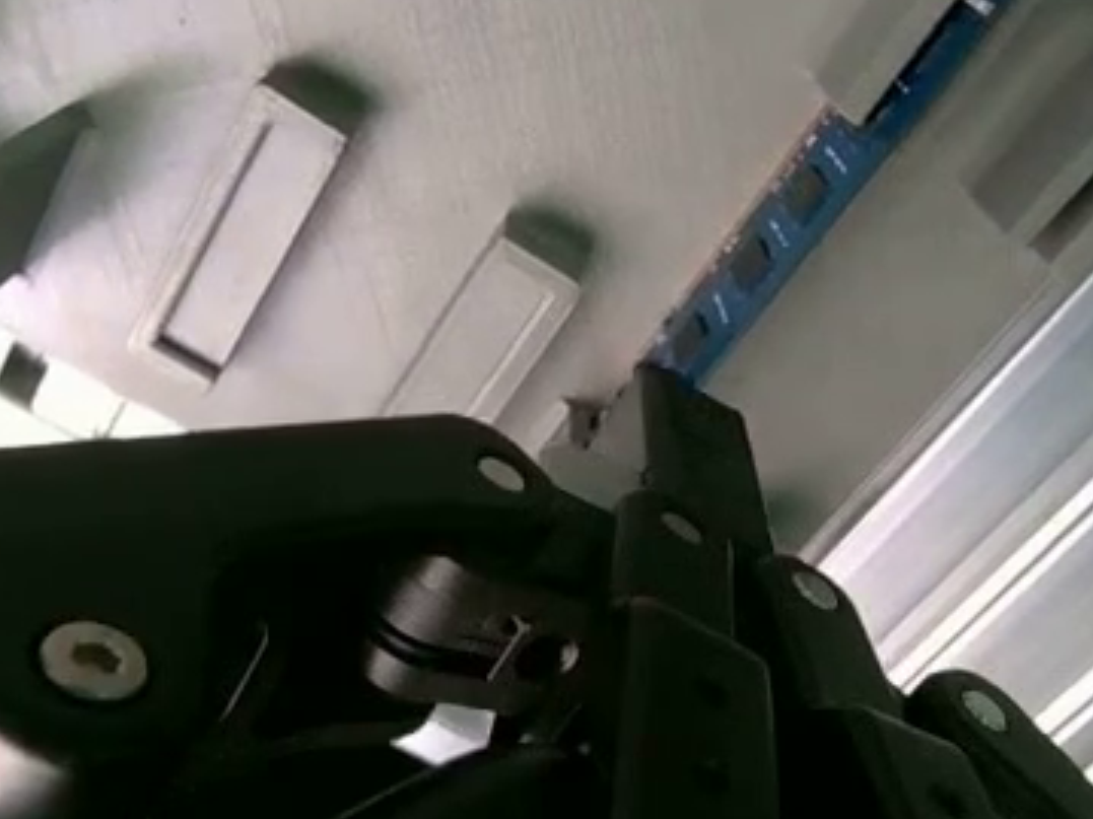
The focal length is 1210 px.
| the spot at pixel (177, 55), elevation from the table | 0.0 inches |
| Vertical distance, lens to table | 8.5 inches |
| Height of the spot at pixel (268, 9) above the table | 0.0 inches |
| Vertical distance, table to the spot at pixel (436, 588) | 4.9 inches |
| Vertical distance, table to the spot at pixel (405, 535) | 5.0 inches |
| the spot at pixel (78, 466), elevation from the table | 5.4 inches |
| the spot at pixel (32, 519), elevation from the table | 5.7 inches |
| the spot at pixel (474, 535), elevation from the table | 4.8 inches |
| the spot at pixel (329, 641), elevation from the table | 5.0 inches |
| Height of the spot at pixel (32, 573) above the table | 5.9 inches |
